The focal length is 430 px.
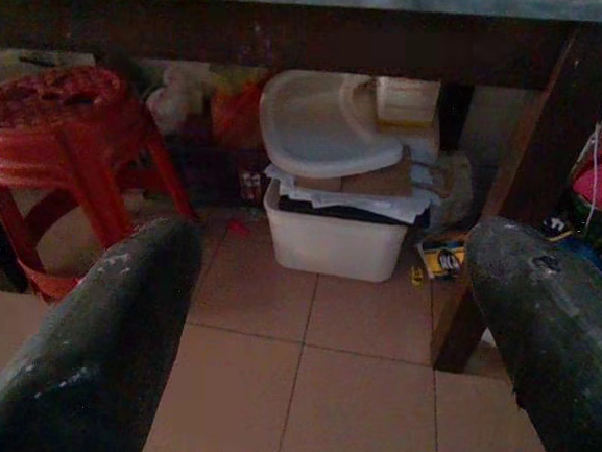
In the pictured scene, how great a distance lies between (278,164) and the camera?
0.888 meters

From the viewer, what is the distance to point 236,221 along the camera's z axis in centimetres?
110.5

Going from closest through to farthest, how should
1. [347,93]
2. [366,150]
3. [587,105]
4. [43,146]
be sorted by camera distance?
[587,105] < [43,146] < [366,150] < [347,93]

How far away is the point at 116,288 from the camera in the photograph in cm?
6.7

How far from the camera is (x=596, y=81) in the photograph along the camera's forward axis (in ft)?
1.356

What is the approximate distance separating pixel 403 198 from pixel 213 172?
50.4 centimetres

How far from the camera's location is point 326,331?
35.36 inches

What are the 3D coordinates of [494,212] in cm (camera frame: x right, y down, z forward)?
(26.0, -1.8, 56.5)

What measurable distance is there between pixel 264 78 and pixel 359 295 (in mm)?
574

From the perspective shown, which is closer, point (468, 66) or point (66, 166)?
point (468, 66)

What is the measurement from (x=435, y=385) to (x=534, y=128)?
548 millimetres

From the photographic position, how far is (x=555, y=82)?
42.4 cm

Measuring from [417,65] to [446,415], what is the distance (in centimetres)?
63.5

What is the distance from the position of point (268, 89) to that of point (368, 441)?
0.787 m

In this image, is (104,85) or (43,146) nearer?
(43,146)

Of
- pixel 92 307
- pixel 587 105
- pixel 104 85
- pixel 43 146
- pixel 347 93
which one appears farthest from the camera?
pixel 347 93

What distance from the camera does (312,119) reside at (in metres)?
0.974

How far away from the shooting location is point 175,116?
3.382 ft

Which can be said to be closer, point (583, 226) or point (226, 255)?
point (583, 226)

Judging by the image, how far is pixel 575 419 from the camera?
6.2cm

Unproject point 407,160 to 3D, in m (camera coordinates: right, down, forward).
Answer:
(0.228, -0.141, 0.903)

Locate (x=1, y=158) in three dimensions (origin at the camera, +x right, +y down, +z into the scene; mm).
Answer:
(-479, -109, 685)

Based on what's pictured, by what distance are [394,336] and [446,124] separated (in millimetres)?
531
